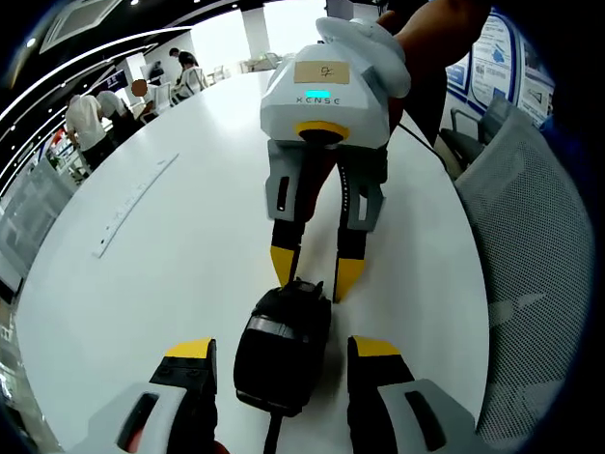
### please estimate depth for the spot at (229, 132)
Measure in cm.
43.7 cm

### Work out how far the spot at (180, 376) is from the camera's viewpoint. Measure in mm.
58 mm

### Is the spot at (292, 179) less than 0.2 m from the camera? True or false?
True

